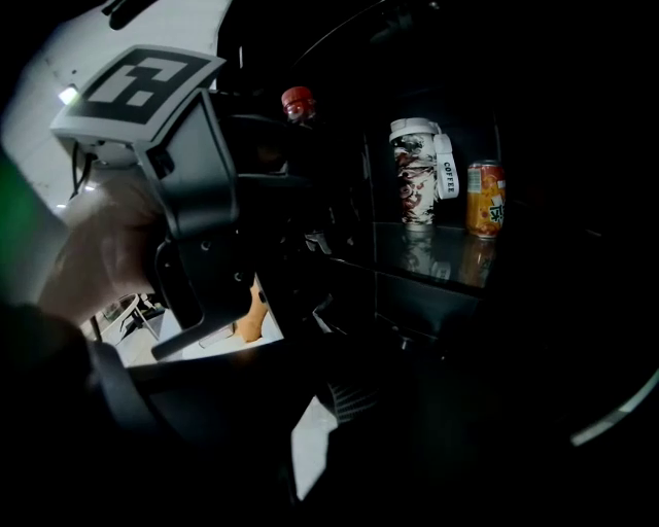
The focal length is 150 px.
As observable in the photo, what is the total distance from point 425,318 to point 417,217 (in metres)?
0.29

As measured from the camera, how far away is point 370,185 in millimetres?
355

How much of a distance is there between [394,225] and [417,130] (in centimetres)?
19.8

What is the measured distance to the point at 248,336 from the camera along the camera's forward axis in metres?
0.50

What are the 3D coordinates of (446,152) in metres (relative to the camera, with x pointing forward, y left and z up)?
(0.180, -0.182, 0.166)

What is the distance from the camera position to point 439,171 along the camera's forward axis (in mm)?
196

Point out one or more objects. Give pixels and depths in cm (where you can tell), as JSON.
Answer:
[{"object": "shelf", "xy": [431, 258]}, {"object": "can", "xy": [486, 200]}, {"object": "cup", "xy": [416, 170], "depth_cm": 21.0}]

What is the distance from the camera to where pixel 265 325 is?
0.50 m

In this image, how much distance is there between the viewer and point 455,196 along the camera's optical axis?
7.75 inches

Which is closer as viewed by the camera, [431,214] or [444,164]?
[444,164]

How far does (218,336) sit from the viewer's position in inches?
21.39

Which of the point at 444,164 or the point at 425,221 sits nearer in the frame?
the point at 444,164

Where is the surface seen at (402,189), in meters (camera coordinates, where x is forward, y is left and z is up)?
(0.248, -0.129, 0.123)

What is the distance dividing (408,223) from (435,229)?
52mm

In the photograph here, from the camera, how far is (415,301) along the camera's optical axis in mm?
379

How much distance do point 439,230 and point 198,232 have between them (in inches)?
13.60

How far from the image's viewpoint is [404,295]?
0.40 metres
